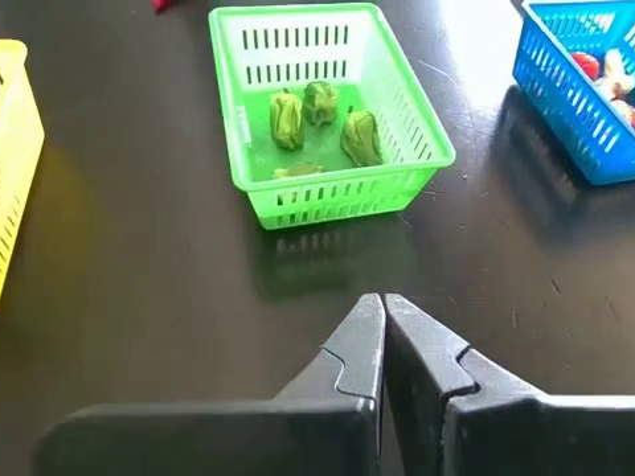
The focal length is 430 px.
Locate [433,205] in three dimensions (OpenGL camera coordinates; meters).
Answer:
(0.076, 0.021, -0.277)

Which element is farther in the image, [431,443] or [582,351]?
[582,351]

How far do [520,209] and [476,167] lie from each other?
43 millimetres

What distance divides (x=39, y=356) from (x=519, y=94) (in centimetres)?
37.4

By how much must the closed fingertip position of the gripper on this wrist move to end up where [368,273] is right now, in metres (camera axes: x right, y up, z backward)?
(0.011, -0.001, -0.139)

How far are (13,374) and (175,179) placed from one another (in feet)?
0.435

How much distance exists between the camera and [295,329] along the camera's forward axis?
0.743ft

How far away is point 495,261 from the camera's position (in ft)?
0.846

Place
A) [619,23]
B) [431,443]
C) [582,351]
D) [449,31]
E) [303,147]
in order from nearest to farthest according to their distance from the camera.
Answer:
[431,443], [582,351], [303,147], [619,23], [449,31]

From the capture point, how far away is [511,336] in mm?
232

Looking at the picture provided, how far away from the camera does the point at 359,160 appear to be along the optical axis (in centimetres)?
28.3

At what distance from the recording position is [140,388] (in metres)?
0.209

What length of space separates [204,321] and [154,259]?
1.92 inches

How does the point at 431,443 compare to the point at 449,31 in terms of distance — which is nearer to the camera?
the point at 431,443

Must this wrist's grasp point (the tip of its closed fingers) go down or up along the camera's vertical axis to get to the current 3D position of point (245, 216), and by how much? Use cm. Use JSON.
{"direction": "up", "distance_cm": 3.2}

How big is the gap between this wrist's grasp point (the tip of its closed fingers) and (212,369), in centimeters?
13.5

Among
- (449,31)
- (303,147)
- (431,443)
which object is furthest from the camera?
(449,31)

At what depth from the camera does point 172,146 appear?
0.293 m

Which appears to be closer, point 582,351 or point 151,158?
point 582,351

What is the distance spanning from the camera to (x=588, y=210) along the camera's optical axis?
0.283 metres

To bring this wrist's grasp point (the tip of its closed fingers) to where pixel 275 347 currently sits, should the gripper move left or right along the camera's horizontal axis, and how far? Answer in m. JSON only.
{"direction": "left", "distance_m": 0.039}

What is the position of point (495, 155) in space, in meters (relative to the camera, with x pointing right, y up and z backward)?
(0.131, 0.061, -0.307)

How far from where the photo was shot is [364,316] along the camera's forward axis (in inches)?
3.50

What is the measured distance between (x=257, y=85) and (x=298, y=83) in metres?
0.030

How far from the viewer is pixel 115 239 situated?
0.251 metres

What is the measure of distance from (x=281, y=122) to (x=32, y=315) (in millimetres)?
174

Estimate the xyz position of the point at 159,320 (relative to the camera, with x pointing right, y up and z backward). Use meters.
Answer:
(-0.081, -0.043, -0.227)
